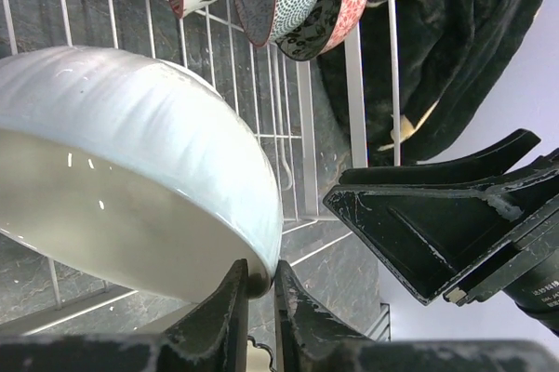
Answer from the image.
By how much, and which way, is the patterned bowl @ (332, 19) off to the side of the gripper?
Looks like 5.1 centimetres to the right.
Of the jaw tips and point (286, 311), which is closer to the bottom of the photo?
Point (286, 311) is closer to the bottom edge than the jaw tips.
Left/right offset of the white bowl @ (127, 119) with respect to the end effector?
It comes to 3.4 centimetres to the left.
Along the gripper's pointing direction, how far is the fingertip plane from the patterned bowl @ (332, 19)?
The patterned bowl @ (332, 19): 19.7 centimetres.
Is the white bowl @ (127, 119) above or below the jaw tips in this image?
The white bowl @ (127, 119) appears above the jaw tips in the image.
